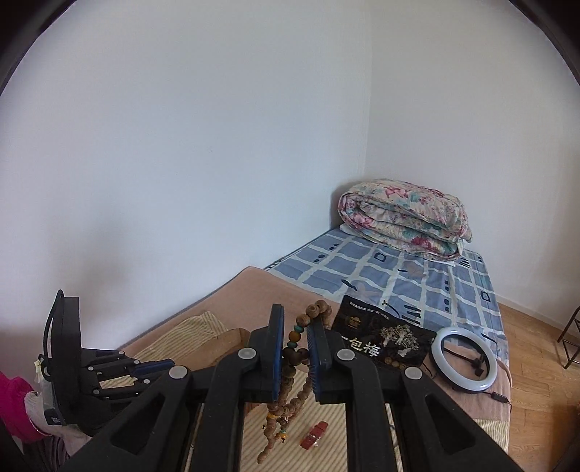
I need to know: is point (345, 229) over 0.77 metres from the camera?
yes

